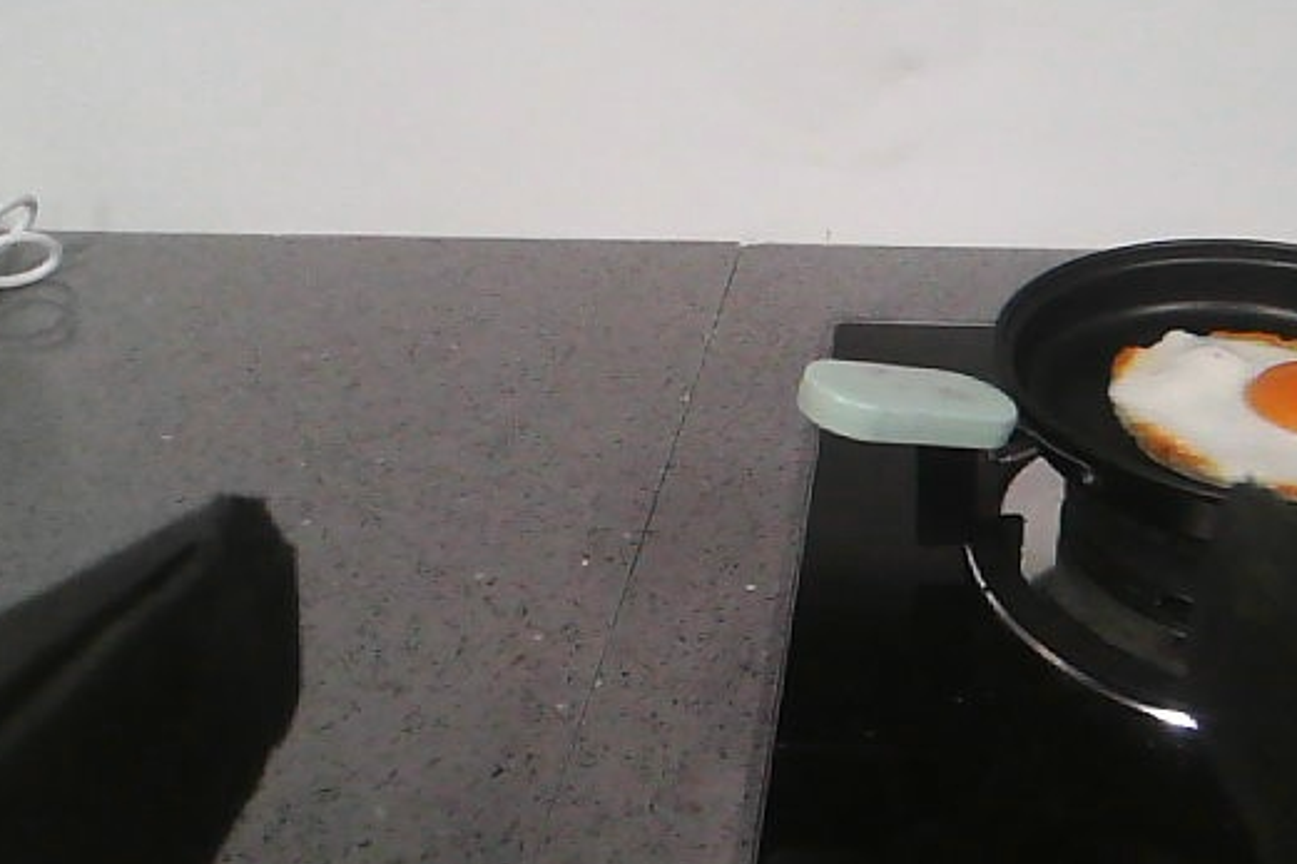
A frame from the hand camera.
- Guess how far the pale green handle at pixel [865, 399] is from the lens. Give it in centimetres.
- 31.5 centimetres
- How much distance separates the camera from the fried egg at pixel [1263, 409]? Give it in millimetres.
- 384 millimetres
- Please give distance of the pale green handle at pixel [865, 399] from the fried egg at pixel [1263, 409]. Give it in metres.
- 0.147 metres
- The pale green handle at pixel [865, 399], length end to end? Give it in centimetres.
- 6.2 centimetres
